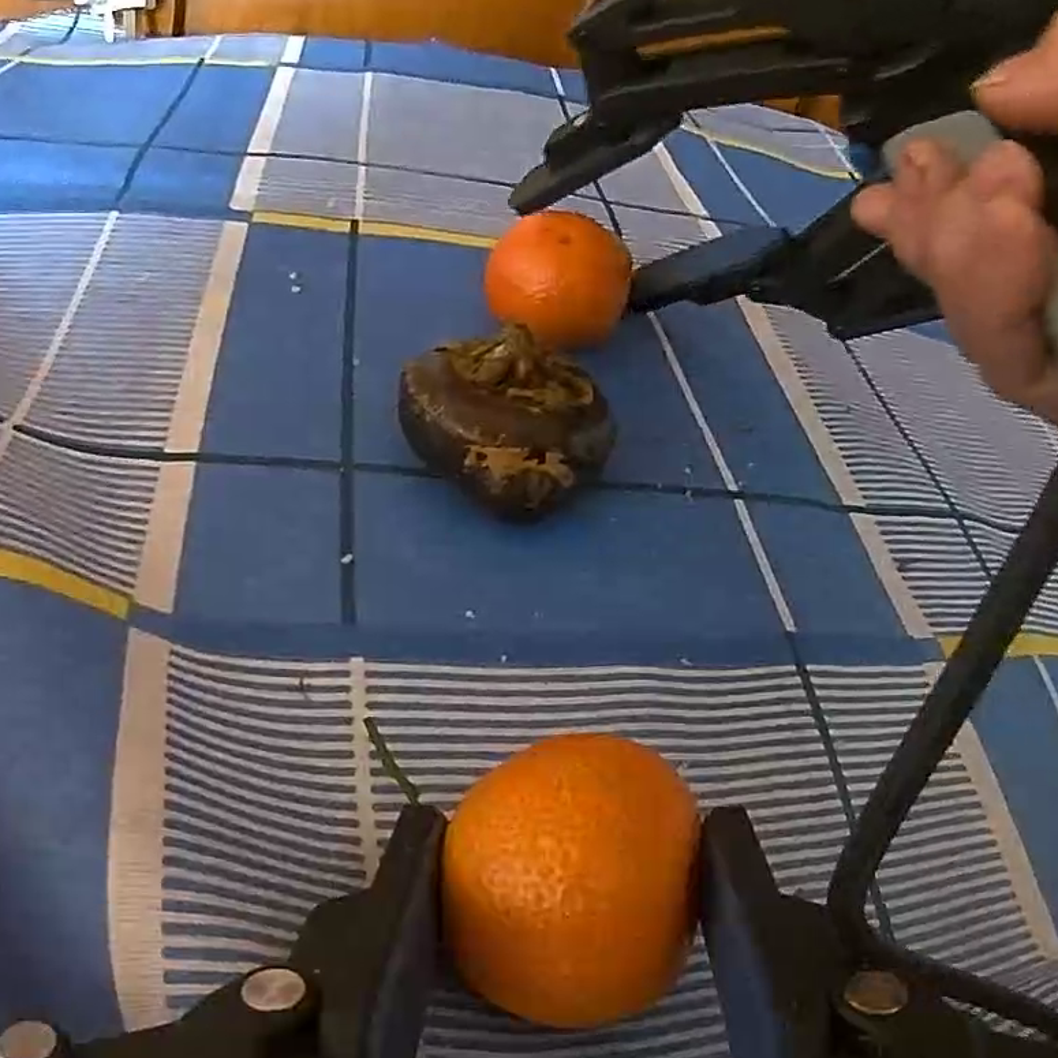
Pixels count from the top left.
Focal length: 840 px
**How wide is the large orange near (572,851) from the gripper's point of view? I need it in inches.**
1.3 inches

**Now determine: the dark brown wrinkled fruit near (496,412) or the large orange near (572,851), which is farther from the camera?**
The dark brown wrinkled fruit

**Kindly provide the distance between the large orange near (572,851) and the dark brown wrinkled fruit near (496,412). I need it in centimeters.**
9.9 centimeters

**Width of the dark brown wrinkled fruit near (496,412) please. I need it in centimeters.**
4.7 centimeters

